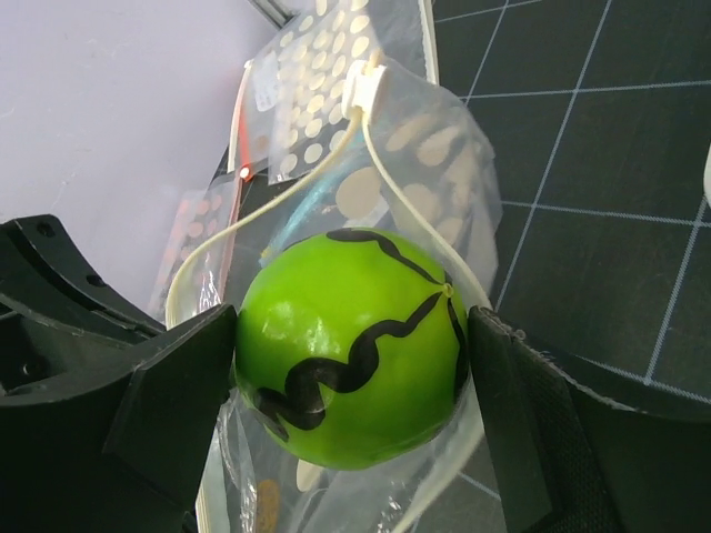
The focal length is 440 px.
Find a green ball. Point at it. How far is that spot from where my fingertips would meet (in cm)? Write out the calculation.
Where the fingertips would meet: at (348, 318), depth: about 14.9 cm
Green ball: at (351, 371), depth: about 12.0 cm
Forward = object depth - fingertip depth = 12.0 - 14.9 = -2.9 cm
Right of the fingertips: about 0.1 cm
Down from the fingertips: about 1.1 cm
Straight-line distance = sqrt(forward^2 + right^2 + down^2) = sqrt((-2.9)^2 + 0.1^2 + 1.1^2) = 3.1 cm
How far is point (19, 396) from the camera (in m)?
0.068
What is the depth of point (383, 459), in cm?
13.2
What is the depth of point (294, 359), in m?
0.123
